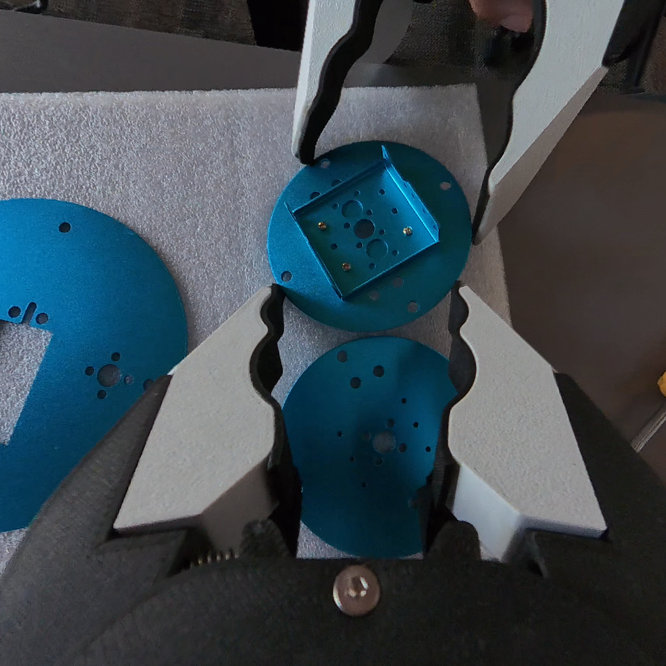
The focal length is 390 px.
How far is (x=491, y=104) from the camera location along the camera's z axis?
169 mm

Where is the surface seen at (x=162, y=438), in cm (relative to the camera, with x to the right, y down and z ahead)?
(-3.3, 2.1, 8.0)

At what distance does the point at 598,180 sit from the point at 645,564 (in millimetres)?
170

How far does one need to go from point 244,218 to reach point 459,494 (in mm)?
132

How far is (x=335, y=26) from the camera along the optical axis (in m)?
0.128

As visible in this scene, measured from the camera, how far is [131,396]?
148 millimetres

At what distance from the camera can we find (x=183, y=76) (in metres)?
0.172

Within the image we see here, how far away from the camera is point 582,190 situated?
0.535 ft

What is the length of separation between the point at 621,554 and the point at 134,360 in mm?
152

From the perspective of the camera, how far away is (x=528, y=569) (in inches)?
2.32

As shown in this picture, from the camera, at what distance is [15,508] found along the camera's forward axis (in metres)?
0.143

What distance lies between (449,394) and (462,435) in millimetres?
74

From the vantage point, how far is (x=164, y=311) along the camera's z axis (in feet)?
0.500

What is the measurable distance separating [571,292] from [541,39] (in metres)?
0.095

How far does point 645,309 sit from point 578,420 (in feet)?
0.395

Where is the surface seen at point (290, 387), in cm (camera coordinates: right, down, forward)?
(-1.5, 2.0, 14.9)

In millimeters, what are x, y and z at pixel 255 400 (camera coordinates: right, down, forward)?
(-16, 15, 87)

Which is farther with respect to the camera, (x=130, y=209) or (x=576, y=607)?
(x=130, y=209)

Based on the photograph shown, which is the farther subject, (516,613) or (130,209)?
(130,209)

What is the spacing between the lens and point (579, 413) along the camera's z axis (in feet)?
0.251
